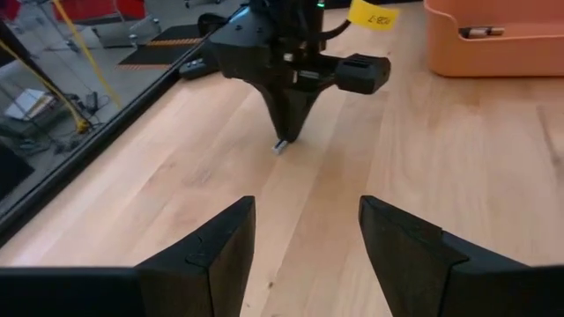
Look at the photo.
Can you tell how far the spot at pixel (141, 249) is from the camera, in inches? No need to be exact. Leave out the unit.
10
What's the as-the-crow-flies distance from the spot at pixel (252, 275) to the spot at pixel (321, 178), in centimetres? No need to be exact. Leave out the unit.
11
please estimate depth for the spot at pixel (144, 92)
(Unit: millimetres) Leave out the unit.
454
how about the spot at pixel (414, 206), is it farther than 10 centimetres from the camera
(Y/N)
Y
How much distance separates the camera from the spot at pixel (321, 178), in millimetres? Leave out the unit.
272
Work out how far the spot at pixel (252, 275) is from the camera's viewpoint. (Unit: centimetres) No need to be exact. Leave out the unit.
22
